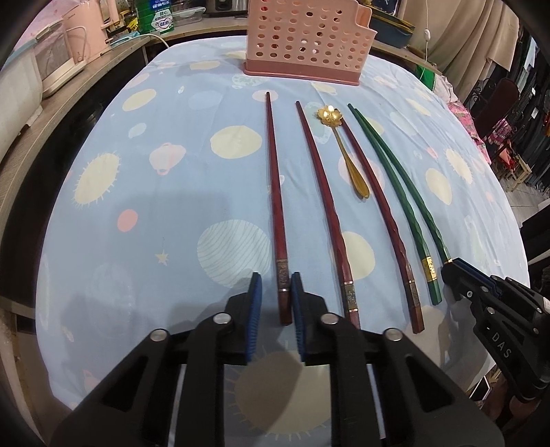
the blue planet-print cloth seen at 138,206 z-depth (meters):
0.139
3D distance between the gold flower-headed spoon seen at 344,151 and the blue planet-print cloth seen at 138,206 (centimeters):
18.6
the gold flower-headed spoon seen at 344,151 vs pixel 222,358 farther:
gold flower-headed spoon seen at 344,151
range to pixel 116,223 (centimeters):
13.1
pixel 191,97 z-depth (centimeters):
20.8
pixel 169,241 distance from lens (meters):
0.131
